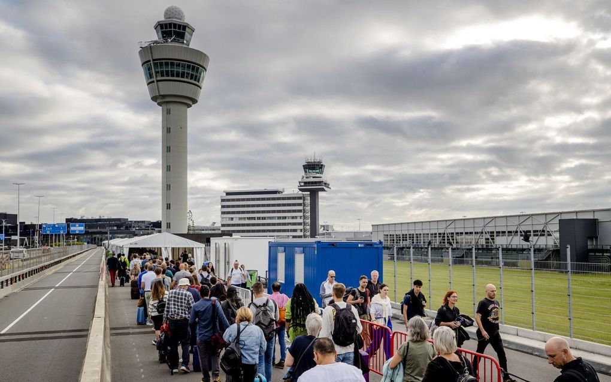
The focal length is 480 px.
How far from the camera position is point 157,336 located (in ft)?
38.2

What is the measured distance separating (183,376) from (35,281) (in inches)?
1231

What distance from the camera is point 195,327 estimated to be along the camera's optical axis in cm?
930

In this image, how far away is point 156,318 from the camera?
38.0 ft

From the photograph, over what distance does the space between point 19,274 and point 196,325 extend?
26.9 m

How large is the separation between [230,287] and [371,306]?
10.2 ft

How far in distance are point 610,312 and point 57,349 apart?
64.4ft

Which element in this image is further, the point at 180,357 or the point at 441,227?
the point at 441,227

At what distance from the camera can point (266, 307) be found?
8.47 m

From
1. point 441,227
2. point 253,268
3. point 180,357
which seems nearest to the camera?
point 180,357

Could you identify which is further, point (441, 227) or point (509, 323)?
point (441, 227)

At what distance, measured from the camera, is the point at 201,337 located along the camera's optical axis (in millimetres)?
8859

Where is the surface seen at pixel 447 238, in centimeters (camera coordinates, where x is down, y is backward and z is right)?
(674, -6819, 2017)

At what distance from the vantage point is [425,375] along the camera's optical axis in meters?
5.12

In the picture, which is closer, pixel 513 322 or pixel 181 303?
pixel 181 303

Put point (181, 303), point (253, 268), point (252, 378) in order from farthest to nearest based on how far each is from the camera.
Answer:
point (253, 268) > point (181, 303) > point (252, 378)

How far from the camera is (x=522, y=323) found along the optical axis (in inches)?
655

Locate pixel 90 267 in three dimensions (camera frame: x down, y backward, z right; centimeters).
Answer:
(870, -5478, -2463)

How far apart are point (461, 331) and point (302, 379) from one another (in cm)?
577

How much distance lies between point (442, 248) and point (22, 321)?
1983 inches

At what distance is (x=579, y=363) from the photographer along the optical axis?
4.72 metres

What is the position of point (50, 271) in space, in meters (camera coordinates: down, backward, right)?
(7.74, -45.81, -24.44)

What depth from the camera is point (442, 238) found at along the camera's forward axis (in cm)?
6925
